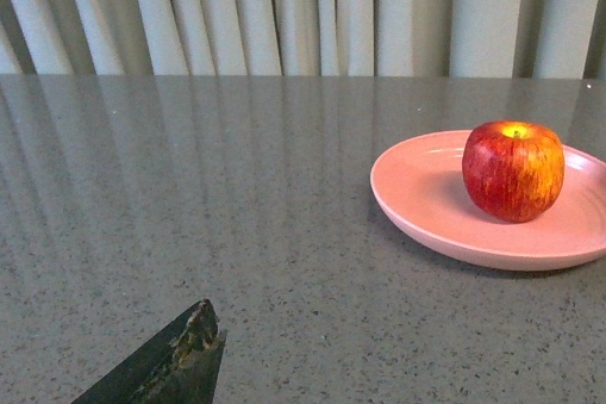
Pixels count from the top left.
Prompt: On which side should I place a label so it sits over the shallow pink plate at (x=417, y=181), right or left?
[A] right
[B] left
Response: A

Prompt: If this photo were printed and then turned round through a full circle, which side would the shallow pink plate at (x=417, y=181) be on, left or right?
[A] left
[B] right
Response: B

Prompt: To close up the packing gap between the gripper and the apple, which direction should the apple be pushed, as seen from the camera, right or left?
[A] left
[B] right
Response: A

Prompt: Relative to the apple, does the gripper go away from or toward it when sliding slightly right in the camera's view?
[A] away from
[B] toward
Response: B

